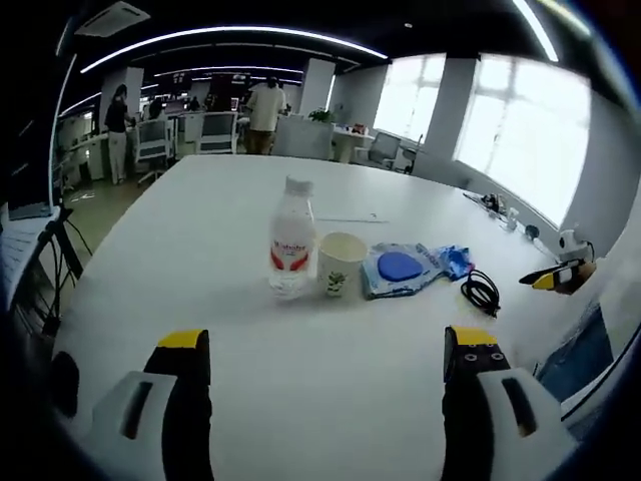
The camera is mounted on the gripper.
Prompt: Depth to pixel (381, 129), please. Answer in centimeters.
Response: 390 centimeters

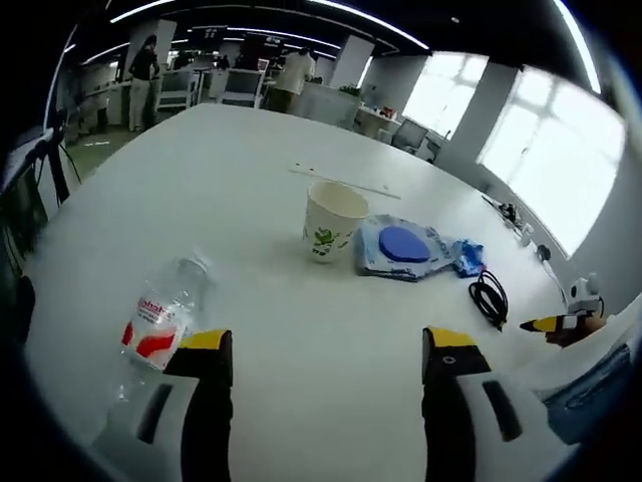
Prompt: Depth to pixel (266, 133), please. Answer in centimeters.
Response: 56 centimeters

